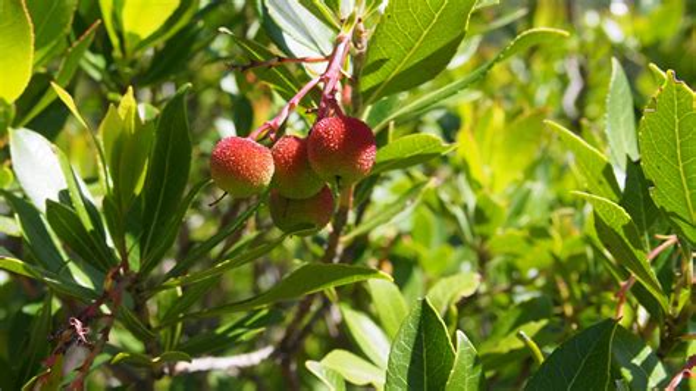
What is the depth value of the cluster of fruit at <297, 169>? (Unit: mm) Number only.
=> 371
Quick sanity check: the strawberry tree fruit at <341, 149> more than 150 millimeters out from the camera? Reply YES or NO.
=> YES.
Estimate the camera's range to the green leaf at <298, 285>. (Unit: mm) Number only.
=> 371
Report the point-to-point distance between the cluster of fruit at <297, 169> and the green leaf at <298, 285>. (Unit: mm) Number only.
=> 31
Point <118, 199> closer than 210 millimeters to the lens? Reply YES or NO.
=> NO.
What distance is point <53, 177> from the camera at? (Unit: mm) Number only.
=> 415
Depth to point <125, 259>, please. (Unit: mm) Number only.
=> 398
